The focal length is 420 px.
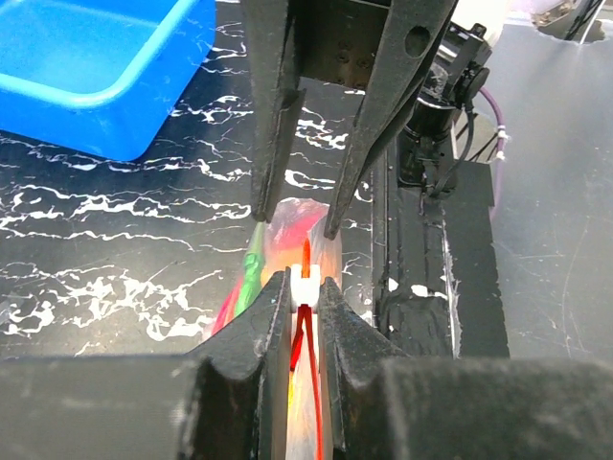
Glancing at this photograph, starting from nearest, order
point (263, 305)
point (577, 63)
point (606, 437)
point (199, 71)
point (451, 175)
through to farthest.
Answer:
point (606, 437) → point (263, 305) → point (451, 175) → point (199, 71) → point (577, 63)

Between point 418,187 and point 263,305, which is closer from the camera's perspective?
point 263,305

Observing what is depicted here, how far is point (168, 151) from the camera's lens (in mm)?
501

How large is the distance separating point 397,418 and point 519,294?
455 mm

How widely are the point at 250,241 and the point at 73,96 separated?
8.34 inches

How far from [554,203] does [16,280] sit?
1.954 ft

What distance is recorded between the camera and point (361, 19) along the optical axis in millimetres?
164

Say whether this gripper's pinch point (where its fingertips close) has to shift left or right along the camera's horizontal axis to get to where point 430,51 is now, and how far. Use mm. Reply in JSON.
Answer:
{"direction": "right", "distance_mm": 42}

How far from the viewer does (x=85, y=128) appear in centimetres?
42.5

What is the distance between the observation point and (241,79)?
22.40 inches

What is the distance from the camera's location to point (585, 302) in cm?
42.7

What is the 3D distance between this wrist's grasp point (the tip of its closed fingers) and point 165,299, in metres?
0.298

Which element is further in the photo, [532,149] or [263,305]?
[532,149]

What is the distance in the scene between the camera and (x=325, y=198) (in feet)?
1.562

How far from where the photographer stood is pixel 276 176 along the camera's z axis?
0.556 ft

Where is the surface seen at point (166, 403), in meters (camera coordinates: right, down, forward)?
(-0.011, 0.014, 0.033)

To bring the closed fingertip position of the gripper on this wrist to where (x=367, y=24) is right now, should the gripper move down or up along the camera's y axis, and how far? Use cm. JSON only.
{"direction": "up", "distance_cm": 10.2}

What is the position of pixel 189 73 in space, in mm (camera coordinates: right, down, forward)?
(-153, -204, 541)

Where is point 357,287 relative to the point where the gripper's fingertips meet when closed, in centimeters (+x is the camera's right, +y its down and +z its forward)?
(5.3, 3.8, 27.5)

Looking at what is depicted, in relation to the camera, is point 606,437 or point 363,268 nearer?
point 606,437

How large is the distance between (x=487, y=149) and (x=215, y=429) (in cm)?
54.9

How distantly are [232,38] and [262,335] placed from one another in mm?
613

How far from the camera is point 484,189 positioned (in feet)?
1.614

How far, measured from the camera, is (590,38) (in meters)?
0.655

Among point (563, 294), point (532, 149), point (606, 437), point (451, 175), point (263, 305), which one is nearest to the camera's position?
point (606, 437)

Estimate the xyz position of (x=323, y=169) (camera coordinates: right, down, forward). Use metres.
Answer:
(0.020, -0.073, 0.498)

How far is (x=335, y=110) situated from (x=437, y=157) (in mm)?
146
